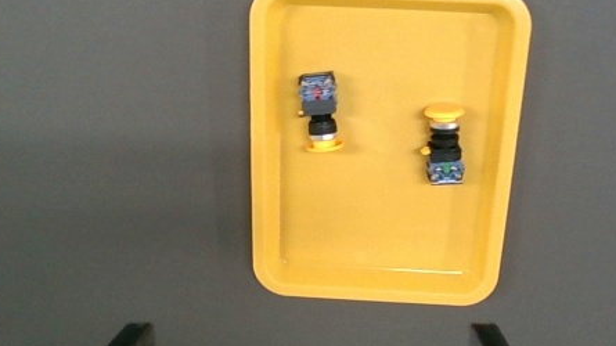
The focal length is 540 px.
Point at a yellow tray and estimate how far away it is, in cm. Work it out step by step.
Position in the image: (353, 224)
Edges: (252, 136), (513, 148)
Apparent span = √((513 − 252)² + (148 − 136)²) = 261 px
Actual span ≈ 26.1 cm
Distance from the camera = focal length × actual span ÷ apparent span = 540 × 26.1 ÷ 261 = 54.0 cm
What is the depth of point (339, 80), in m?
0.547
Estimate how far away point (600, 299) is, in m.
0.601
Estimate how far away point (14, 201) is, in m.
0.610
